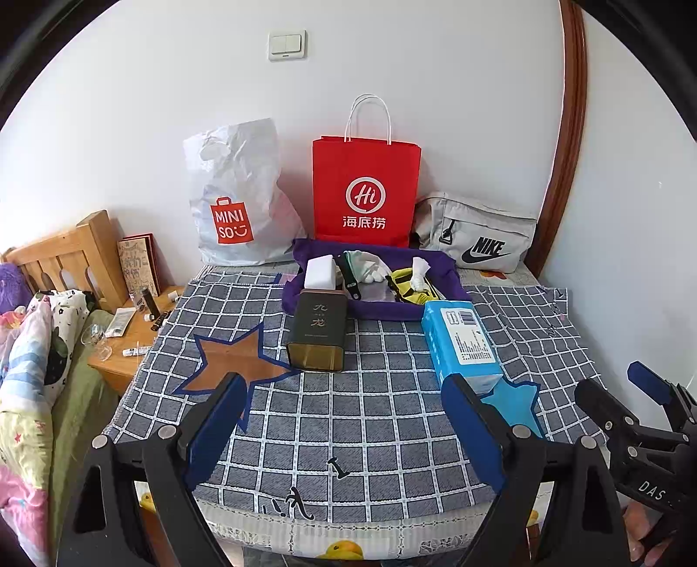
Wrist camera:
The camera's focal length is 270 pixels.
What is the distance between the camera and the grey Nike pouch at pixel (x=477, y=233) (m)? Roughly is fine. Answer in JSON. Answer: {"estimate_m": 0.57}
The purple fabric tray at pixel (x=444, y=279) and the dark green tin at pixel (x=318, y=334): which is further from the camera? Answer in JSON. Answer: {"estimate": "purple fabric tray"}
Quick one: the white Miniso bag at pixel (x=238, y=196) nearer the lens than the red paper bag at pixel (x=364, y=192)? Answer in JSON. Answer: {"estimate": true}
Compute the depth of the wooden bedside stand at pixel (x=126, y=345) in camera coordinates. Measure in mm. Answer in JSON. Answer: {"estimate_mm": 585}
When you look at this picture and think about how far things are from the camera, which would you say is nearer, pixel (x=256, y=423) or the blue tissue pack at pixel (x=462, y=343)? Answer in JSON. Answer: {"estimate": "pixel (x=256, y=423)"}
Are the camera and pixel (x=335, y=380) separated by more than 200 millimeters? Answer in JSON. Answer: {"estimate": true}
